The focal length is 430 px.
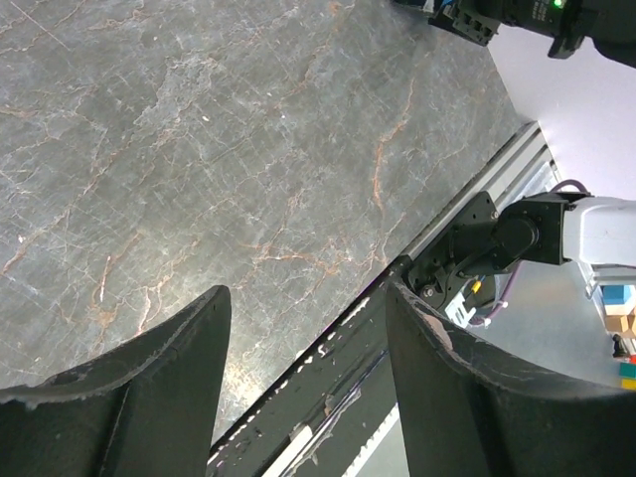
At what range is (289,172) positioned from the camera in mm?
413

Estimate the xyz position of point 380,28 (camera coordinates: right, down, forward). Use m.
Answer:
(0.073, -0.248, 0.507)

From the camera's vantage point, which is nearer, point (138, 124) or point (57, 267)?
point (57, 267)

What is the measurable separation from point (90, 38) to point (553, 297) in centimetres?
67.8

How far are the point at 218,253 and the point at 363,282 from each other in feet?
0.535

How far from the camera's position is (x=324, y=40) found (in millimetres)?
456

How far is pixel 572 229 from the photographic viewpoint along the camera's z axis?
15.88 inches

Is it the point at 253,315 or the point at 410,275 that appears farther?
the point at 410,275

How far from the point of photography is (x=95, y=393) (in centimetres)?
6.0

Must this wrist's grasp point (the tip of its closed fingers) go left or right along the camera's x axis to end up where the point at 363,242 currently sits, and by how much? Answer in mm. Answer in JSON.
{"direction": "right", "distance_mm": 52}

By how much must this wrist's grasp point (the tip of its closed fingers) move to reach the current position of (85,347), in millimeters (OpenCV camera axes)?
(-161, 58, 151)

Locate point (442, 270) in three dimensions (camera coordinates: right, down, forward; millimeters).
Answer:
(148, 38, 511)

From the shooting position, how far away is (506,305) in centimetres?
58.3

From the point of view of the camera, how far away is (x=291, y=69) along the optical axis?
42.7 centimetres

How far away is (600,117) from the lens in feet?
2.075

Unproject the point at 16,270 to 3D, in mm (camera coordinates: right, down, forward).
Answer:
(-201, 22, 281)

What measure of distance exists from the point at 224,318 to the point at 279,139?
0.300 meters

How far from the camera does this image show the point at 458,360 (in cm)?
8.2

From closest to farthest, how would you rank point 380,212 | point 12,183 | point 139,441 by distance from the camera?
point 139,441 → point 12,183 → point 380,212

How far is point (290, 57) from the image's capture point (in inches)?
16.85

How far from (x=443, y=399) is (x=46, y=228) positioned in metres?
0.301

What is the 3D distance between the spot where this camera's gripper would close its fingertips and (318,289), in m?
0.272

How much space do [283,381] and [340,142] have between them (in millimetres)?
246

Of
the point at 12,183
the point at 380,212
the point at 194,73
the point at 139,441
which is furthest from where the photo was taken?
the point at 380,212

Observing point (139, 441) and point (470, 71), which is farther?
point (470, 71)

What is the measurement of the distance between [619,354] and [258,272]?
730mm

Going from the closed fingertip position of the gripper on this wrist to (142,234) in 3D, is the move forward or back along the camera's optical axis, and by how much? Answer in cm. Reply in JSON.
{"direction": "forward", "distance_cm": 18.1}
